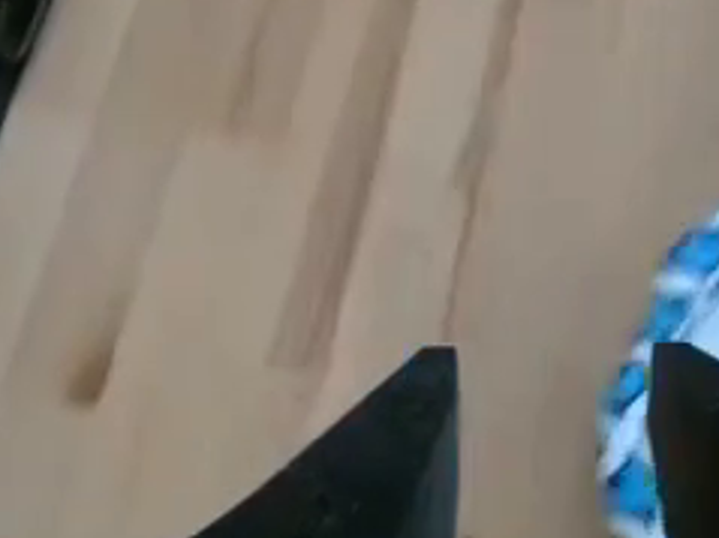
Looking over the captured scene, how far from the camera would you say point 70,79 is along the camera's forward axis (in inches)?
18.91

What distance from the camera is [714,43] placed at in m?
0.424

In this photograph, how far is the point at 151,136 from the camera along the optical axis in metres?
0.463

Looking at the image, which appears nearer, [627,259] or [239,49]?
[627,259]

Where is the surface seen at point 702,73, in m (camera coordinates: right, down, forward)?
(0.155, -0.088, 0.422)

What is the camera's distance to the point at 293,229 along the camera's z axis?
436 mm

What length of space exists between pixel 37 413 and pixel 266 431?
0.331 feet

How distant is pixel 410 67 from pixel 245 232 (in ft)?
0.354

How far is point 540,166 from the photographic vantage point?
16.69 inches

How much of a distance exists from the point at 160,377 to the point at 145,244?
61 mm

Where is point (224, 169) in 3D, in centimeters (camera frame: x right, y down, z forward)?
(-6.1, -4.6, 45.2)

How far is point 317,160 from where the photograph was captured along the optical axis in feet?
1.457

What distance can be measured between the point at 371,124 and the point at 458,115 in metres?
0.040

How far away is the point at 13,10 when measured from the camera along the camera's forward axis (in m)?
0.468

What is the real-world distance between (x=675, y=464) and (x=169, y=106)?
1.324ft

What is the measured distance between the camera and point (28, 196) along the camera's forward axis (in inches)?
18.32

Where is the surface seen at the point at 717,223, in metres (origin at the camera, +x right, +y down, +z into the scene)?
(0.129, -0.016, 0.338)

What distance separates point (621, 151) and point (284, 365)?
0.173 meters

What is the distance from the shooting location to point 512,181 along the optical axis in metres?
0.424

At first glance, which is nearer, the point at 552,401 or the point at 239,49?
the point at 552,401

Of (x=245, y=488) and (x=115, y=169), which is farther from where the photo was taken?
(x=115, y=169)
